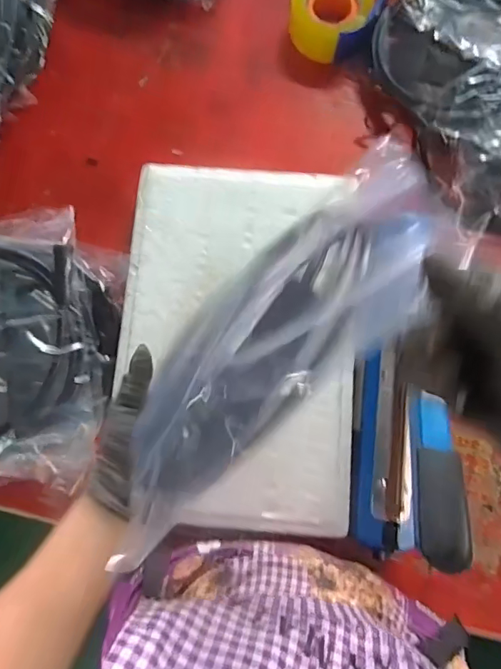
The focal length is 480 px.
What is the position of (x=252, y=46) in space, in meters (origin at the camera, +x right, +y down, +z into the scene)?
(0.002, -0.441, 0.683)

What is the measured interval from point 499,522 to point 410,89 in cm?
57.9

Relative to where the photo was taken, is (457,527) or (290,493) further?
(290,493)

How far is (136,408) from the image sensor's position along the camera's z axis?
400 mm

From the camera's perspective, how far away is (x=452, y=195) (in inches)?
24.73

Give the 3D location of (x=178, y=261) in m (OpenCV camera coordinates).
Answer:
(-0.090, -0.094, 0.595)

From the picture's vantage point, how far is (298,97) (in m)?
0.68

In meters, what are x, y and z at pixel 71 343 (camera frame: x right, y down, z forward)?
(-0.215, 0.007, 0.586)

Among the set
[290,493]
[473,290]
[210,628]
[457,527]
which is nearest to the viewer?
[473,290]

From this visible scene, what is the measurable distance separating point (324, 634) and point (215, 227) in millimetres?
428

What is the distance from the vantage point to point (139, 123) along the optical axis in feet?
2.20

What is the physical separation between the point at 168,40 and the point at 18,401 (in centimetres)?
55.5

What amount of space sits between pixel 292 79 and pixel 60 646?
703 millimetres

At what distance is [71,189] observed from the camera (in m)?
0.66

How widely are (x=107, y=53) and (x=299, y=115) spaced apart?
0.30 meters

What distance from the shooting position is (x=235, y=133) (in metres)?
0.68

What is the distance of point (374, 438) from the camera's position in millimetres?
570

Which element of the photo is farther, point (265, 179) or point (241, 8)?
point (241, 8)

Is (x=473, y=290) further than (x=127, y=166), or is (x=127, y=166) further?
(x=127, y=166)

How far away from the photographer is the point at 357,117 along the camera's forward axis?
2.185 feet

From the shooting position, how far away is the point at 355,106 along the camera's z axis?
2.191 ft

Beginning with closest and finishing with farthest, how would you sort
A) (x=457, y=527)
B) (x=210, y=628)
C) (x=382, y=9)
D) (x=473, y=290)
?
1. (x=473, y=290)
2. (x=210, y=628)
3. (x=457, y=527)
4. (x=382, y=9)

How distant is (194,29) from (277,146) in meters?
0.23
